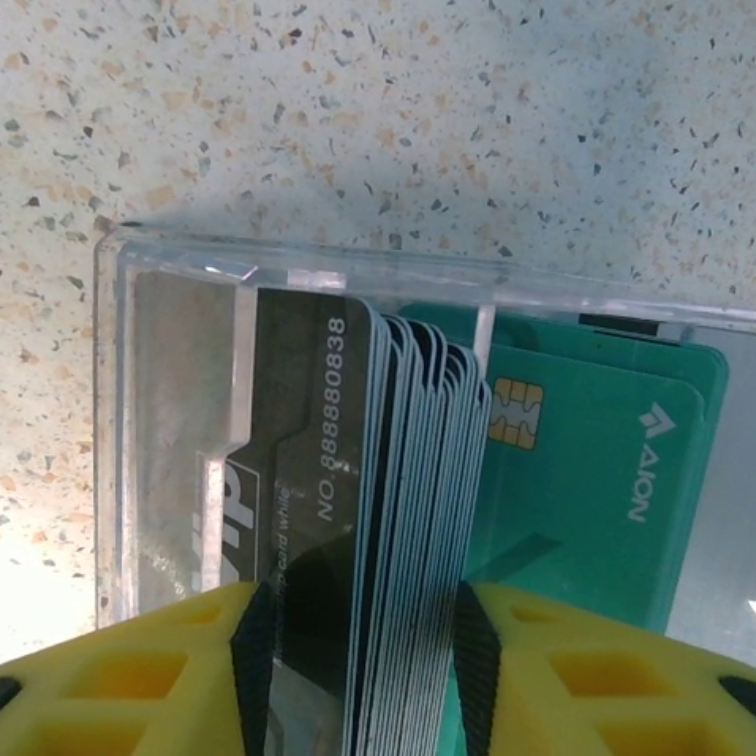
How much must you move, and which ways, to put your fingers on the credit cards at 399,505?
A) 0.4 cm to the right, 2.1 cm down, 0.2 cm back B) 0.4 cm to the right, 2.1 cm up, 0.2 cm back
B
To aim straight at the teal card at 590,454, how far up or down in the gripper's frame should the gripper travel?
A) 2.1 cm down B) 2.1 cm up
B
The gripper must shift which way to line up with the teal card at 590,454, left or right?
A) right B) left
A
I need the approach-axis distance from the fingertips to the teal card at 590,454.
1.1 cm
